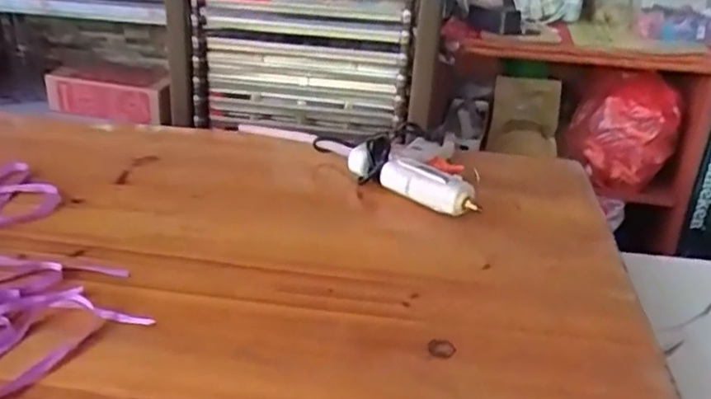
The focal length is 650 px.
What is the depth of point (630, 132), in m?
1.462
